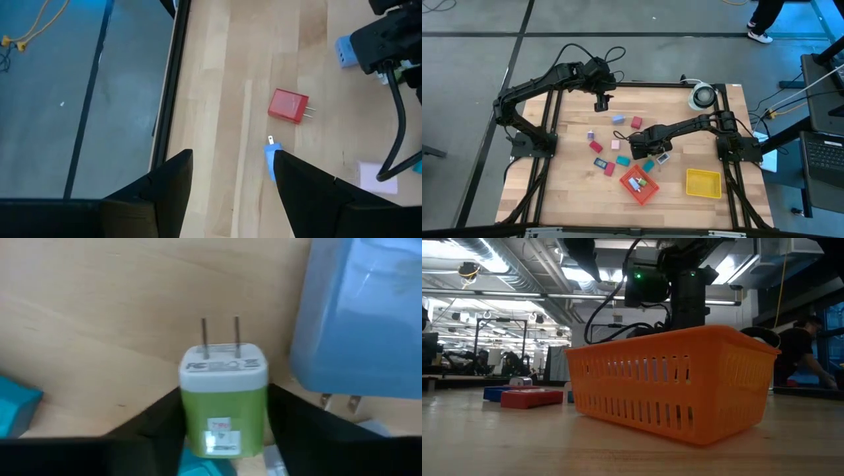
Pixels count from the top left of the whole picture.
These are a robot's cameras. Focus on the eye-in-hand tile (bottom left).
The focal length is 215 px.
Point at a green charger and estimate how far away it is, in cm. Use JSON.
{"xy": [224, 402], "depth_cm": 8.1}
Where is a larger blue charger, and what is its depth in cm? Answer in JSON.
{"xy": [363, 316], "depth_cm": 6.6}
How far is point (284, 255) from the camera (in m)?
0.085
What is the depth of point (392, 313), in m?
0.065
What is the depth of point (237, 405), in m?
0.081
